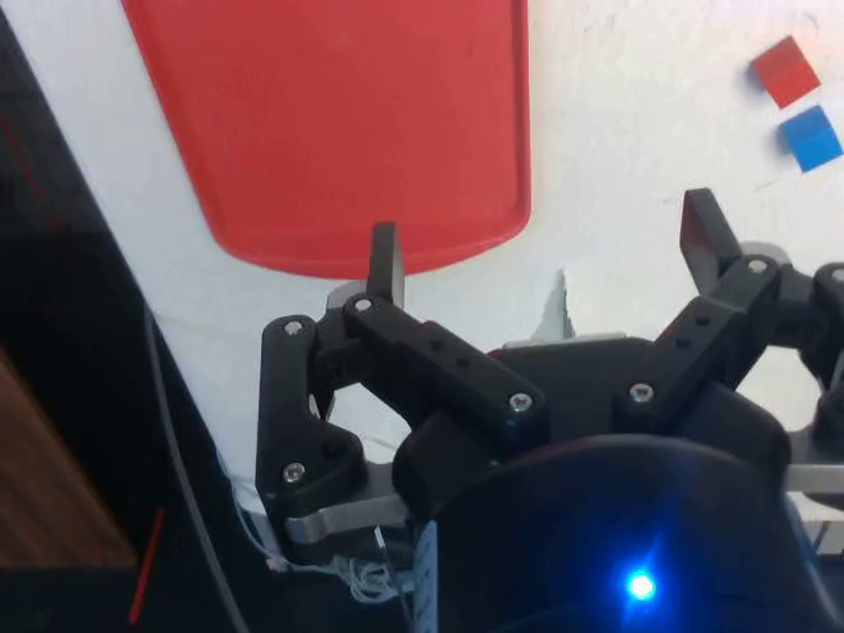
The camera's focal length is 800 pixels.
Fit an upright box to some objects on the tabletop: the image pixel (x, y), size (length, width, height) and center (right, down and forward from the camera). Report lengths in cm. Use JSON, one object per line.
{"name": "red cube", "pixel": [782, 70], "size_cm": [2.9, 2.6, 3.0], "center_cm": [24.1, -16.4, 54.0]}

